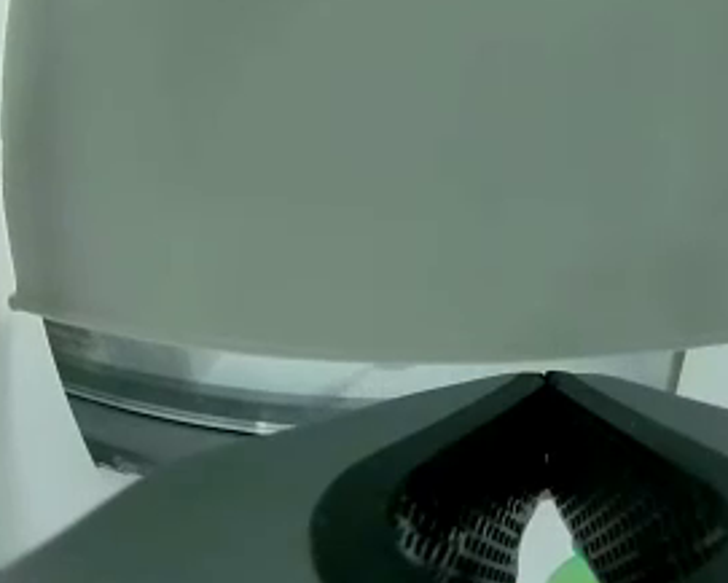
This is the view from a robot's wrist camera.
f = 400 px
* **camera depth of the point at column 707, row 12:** 18.4 cm
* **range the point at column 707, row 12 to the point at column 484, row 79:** 19.8 cm
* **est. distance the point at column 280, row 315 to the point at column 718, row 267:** 38.1 cm
